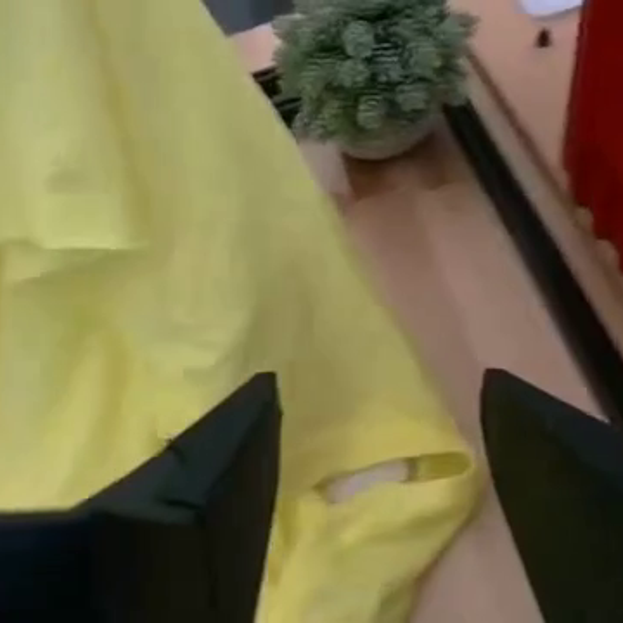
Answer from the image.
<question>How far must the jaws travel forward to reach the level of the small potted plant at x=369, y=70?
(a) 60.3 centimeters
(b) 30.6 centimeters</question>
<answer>b</answer>
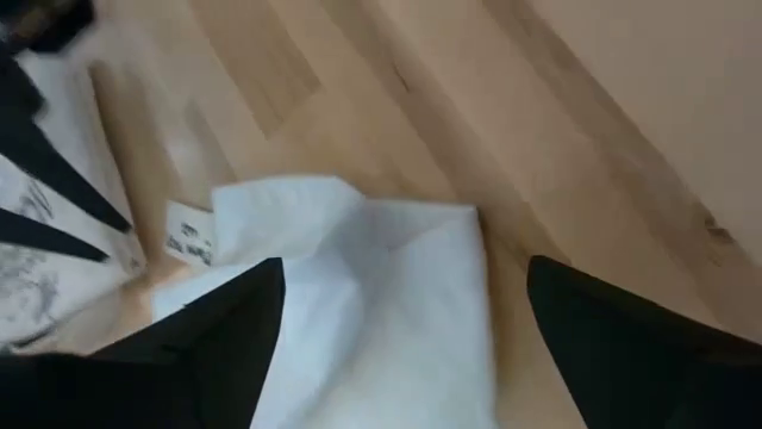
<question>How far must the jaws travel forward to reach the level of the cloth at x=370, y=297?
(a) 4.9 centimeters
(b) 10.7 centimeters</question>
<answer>a</answer>
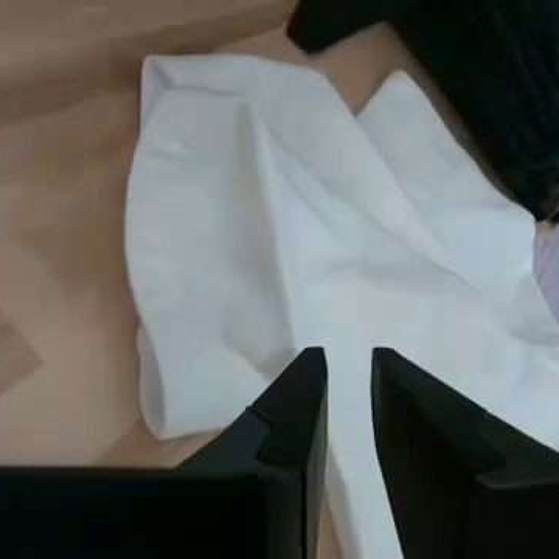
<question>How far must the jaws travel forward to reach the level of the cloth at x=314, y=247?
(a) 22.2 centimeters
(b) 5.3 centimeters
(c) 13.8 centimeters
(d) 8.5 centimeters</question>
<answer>d</answer>
